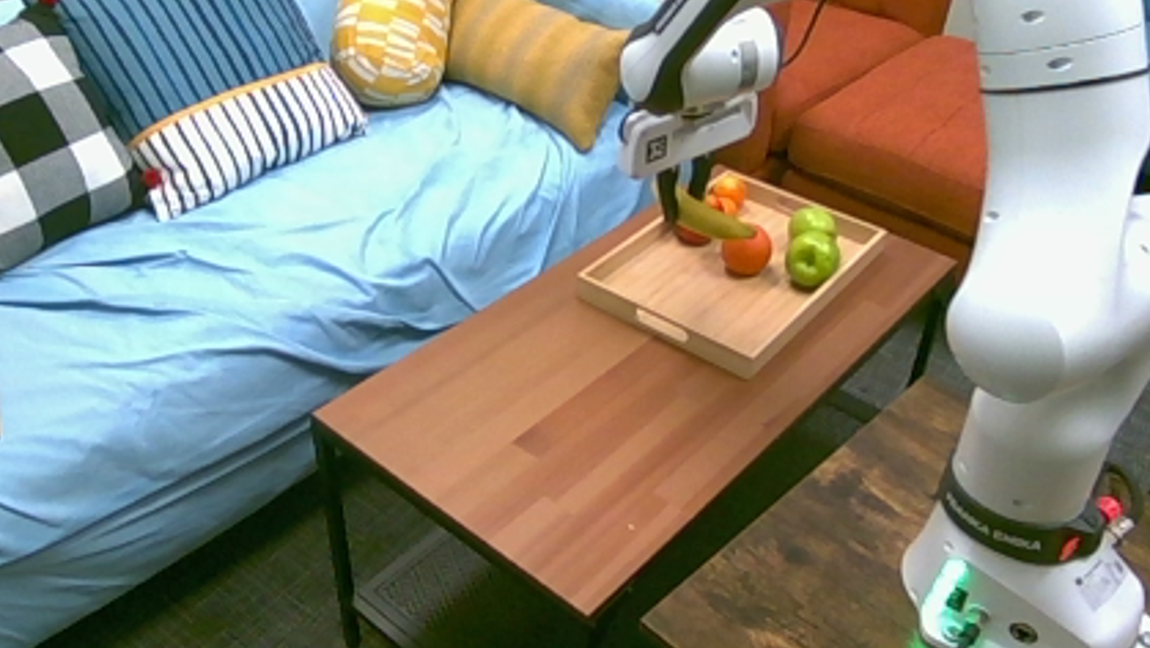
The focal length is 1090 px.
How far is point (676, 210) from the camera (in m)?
1.391
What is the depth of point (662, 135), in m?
1.302
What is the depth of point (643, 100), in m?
1.147
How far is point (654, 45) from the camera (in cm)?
111.0
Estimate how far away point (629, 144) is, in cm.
128.6
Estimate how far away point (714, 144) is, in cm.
135.7
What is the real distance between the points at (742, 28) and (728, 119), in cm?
21.3
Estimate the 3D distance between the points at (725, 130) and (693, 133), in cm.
5.5
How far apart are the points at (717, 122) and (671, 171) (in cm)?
8.3
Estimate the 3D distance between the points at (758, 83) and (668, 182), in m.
0.220
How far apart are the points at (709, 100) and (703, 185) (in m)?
0.248
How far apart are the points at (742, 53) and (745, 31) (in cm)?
2.4
